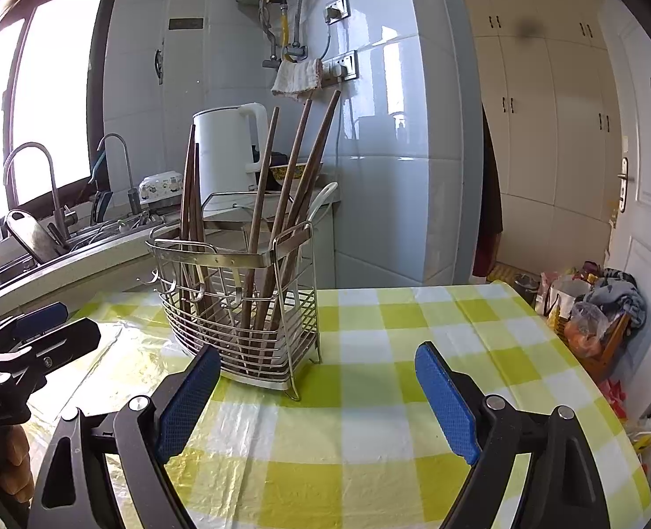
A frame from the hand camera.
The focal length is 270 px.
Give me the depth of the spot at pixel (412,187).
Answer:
Close to 599 mm.
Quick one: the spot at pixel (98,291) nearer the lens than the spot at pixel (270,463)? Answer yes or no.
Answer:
no
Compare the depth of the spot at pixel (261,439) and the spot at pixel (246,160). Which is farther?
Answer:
Farther: the spot at pixel (246,160)
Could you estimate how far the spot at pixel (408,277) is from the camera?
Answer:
Approximately 687 mm.
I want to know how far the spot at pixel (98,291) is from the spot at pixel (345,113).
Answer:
The distance is about 754 mm.
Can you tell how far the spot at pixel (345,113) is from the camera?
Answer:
The camera is 667 mm from the spot at pixel (345,113).
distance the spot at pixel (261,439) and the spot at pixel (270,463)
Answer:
Around 26 mm, point to point.
